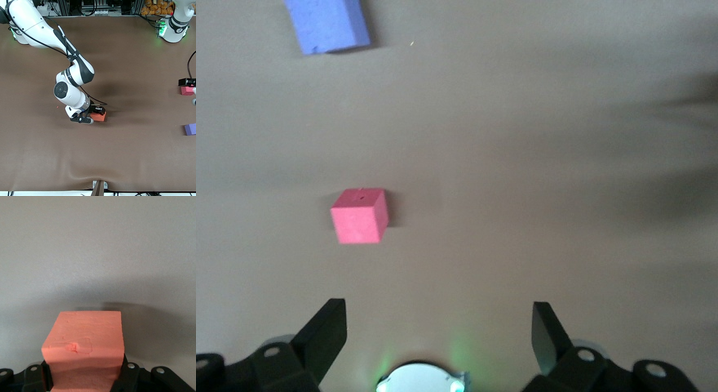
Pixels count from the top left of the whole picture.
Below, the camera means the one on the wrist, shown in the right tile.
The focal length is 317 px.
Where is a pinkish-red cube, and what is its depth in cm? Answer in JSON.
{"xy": [359, 215], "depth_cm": 43.8}
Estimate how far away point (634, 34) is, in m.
0.381
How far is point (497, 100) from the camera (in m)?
0.420
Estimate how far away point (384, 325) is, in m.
0.616
